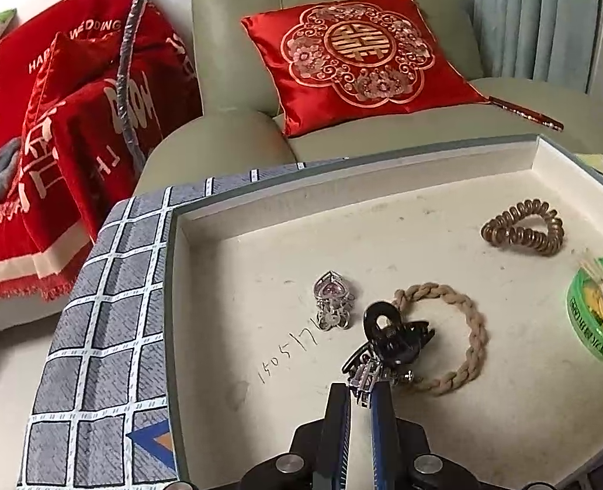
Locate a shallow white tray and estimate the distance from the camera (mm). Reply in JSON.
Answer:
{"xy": [172, 275], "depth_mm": 176}

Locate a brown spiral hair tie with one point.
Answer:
(525, 228)

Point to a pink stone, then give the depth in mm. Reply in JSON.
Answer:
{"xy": [332, 299], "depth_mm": 174}

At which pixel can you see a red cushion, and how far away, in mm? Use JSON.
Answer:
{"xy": [359, 53], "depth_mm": 641}

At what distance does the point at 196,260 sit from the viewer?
0.725 feet

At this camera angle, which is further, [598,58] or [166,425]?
[598,58]

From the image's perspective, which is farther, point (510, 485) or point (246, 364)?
point (246, 364)

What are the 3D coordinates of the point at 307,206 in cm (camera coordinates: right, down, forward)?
(0.4, -2.5, 23.9)

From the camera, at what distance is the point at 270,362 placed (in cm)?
16.0

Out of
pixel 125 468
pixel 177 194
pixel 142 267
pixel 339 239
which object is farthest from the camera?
pixel 177 194

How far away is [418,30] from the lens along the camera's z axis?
2.244 feet

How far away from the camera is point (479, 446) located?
112mm

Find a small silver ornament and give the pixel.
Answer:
(367,380)

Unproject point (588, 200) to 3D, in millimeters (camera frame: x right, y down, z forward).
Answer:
(212, -43, 209)

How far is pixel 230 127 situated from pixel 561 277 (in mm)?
547

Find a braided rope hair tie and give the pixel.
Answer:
(467, 337)

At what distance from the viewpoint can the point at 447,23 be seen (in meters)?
0.804

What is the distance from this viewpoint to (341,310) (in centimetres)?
17.2

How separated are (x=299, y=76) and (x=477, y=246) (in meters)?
0.564

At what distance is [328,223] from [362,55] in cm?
55.3

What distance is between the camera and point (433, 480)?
6.1 cm

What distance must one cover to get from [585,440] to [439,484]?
103 millimetres

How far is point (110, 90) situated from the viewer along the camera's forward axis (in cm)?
68.4
